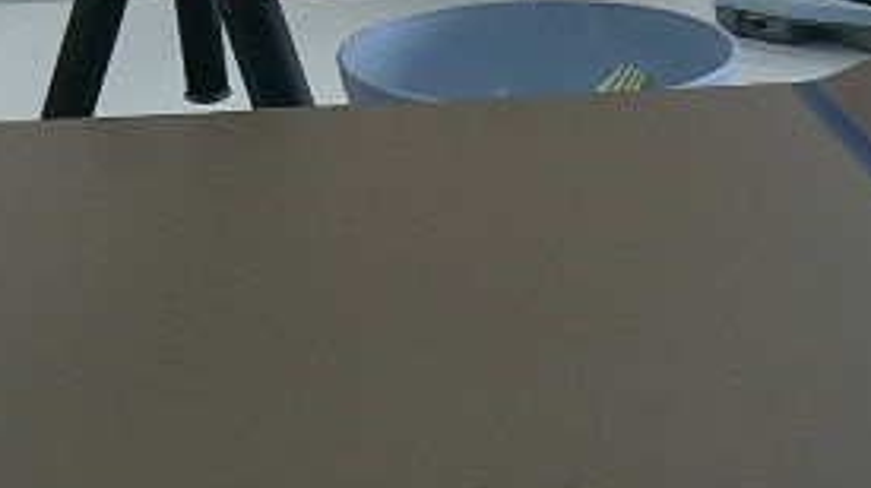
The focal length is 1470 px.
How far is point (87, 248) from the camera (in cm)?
51.3
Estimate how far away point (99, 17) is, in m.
0.677
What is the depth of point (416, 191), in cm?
54.5
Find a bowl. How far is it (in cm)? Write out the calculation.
Pixel: (483, 49)
Edges: (339, 58), (728, 36)
Span in the image = sqrt((728 - 339)^2 + (58 - 36)^2) = 390 px
Real span ≈ 19.6 cm
Distance = focal length * real span / span in the image = 1470 * 19.6 / 390 = 73.9 cm
